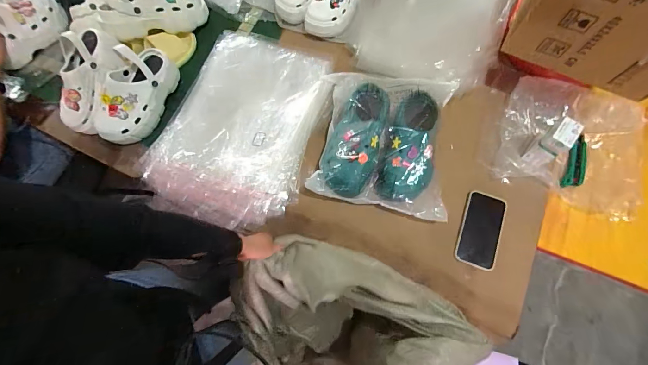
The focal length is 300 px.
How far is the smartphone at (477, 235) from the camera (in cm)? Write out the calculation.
Opposite edges: (488, 195), (472, 265)
True span across the view ≈ 15.8 cm
Span in the image = √((488 - 472)² + (265 - 195)²) = 72 px
Depth = focal length × true span / span in the image = 300 × 15.8 / 72 = 65.8 cm
